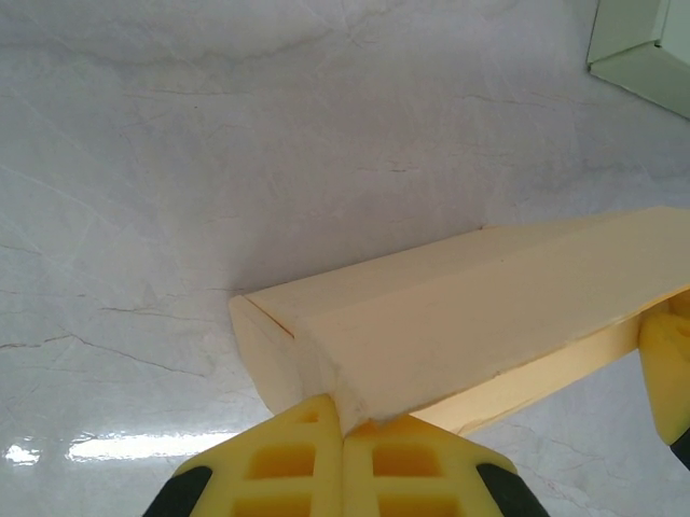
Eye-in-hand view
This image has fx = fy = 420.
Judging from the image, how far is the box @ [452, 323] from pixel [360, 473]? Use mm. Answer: 46 millimeters
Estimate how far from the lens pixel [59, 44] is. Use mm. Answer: 169 millimeters
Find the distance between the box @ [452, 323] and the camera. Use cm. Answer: 9.7 centimeters
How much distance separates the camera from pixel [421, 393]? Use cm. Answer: 7.8 centimeters
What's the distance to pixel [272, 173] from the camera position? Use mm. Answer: 203 millimeters
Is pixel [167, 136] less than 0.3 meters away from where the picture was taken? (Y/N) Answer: Y
